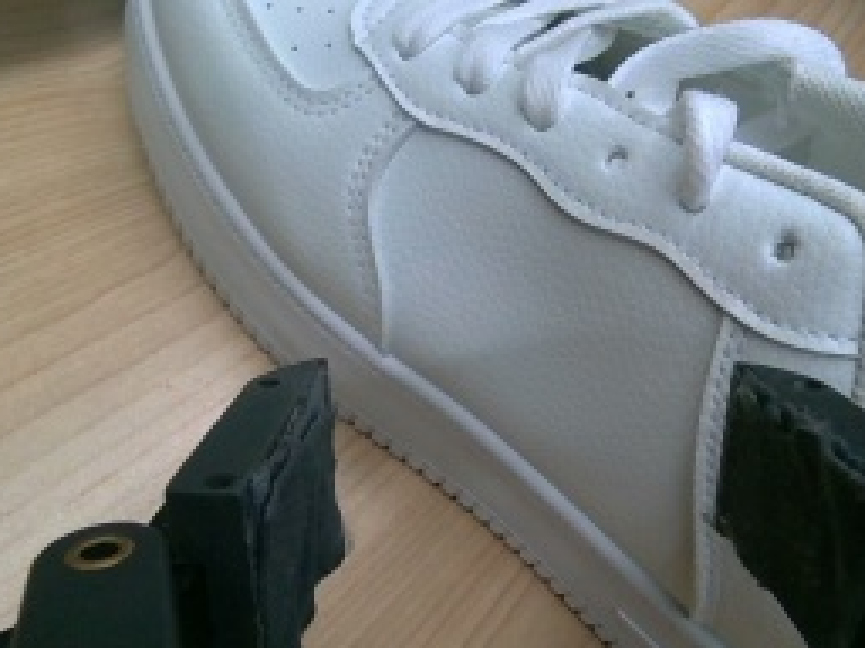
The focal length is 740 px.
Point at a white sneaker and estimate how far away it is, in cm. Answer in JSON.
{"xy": [495, 221], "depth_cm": 13.5}
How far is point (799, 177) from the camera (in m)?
0.112
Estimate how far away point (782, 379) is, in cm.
9.3
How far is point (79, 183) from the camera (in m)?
0.181
